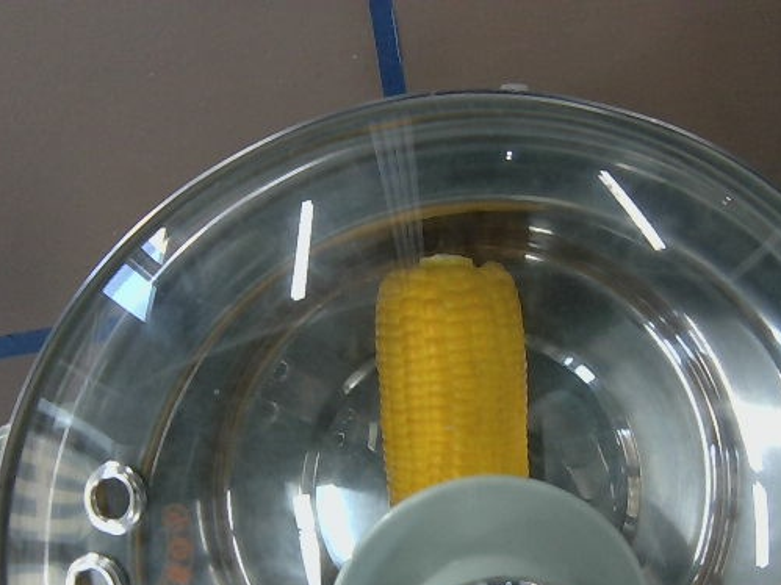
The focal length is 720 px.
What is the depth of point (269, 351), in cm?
23.1
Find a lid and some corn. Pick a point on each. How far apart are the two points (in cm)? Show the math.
Lid: at (719, 393), depth ≈ 25.8 cm
Corn: at (453, 377), depth ≈ 23.1 cm
Gap across the image ≈ 9.5 cm
Depth gap = 25.8 − 23.1 = 2.7 cm
Straight-line distance = √(gap across the image² + depth gap²) = √(9.5² + 2.7²) = 9.9 cm
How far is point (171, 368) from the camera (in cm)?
19.7
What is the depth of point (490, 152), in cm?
19.4
